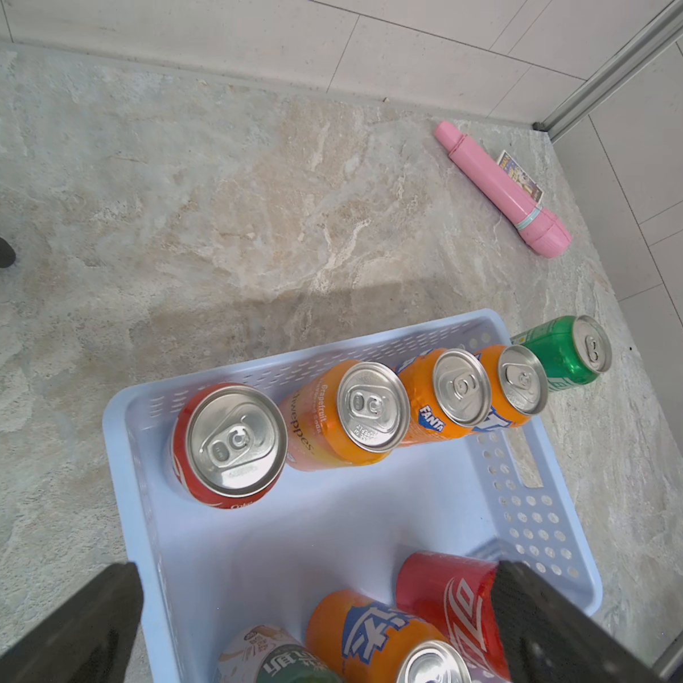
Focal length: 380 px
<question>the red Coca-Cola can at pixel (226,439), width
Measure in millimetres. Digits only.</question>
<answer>59</answer>
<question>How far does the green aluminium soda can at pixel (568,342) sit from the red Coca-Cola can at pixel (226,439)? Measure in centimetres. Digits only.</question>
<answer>31.5</answer>
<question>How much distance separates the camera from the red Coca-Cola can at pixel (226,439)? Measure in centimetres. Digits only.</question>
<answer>19.3</answer>
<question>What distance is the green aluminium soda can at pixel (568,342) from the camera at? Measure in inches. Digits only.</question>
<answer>13.5</answer>
